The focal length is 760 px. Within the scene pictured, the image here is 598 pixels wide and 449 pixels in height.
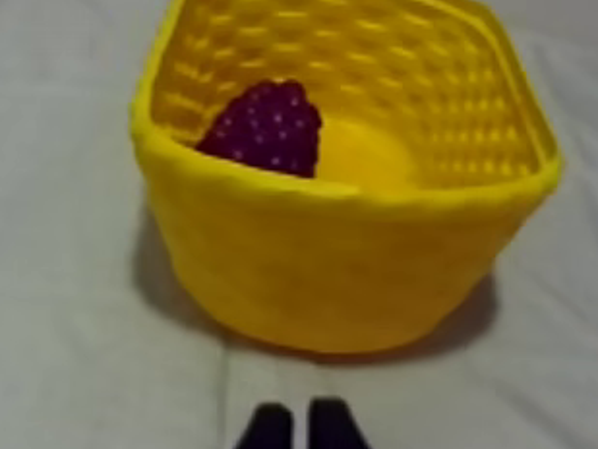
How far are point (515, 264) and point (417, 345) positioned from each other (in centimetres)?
9.1

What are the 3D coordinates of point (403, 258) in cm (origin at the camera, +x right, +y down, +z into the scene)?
(4.0, 1.3, 28.9)

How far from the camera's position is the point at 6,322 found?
331mm

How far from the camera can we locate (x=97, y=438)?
295 millimetres

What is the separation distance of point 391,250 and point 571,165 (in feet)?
0.858

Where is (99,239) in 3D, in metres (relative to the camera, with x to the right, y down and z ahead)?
(-0.103, 0.007, 0.380)

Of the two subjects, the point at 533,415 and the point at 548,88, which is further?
the point at 548,88

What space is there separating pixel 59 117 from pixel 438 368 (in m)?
0.274

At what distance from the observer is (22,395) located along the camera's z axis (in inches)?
11.95

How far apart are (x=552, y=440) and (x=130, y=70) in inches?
13.99

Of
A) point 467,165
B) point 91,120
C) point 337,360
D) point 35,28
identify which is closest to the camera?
point 337,360

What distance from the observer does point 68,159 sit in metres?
0.422

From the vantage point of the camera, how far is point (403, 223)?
27.4cm

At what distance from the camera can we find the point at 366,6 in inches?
17.40

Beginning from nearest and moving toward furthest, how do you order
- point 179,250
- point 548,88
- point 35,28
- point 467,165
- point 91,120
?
point 179,250
point 467,165
point 91,120
point 35,28
point 548,88

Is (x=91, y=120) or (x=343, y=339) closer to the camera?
(x=343, y=339)

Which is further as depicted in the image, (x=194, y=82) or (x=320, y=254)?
(x=194, y=82)

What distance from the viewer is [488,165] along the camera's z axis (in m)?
0.378

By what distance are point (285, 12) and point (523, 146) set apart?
0.173 metres

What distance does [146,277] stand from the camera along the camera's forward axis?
14.32 inches

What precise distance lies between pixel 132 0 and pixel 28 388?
36.4 centimetres

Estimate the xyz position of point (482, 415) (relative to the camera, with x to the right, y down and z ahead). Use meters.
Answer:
(0.084, 0.087, 0.331)

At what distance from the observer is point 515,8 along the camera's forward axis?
645mm
